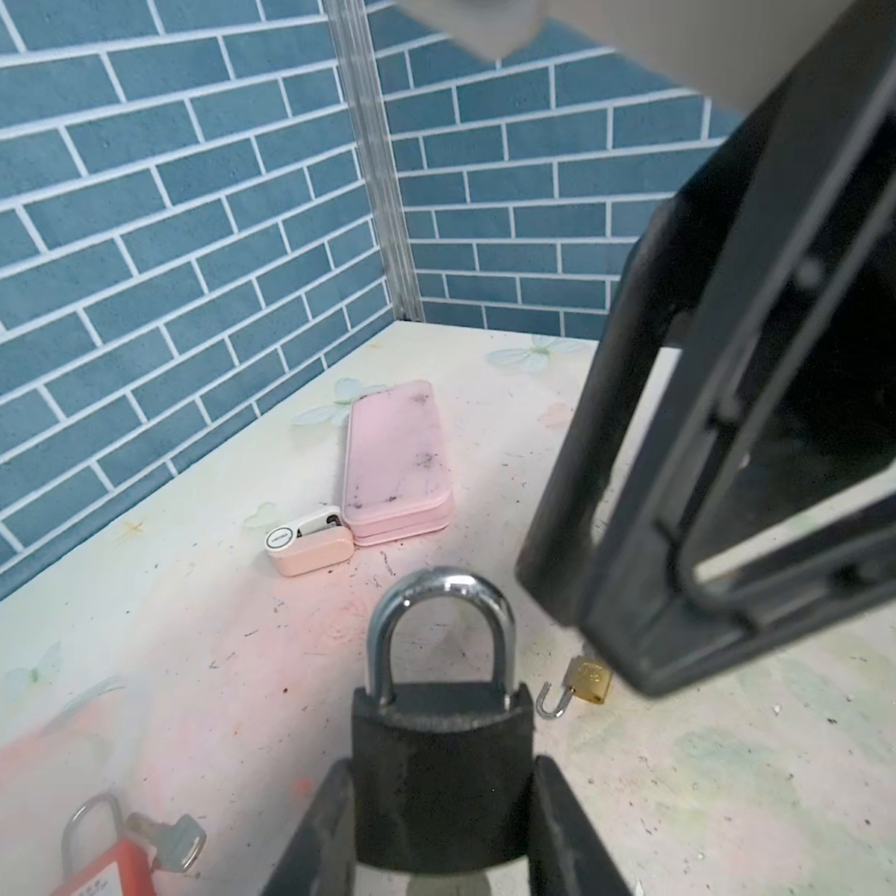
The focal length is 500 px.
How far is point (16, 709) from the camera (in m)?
0.355
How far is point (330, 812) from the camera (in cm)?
7.8
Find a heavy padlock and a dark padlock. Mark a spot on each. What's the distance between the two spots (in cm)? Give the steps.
Heavy padlock: at (117, 863), depth ≈ 24.5 cm
Dark padlock: at (440, 760), depth ≈ 8.4 cm
Offset in the image plane ≈ 20.3 cm
Depth offset = 24.5 - 8.4 = 16.1 cm
Distance = sqrt(offset in the image plane^2 + depth offset^2) = sqrt(20.3^2 + 16.1^2) = 25.9 cm
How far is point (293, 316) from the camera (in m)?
0.659
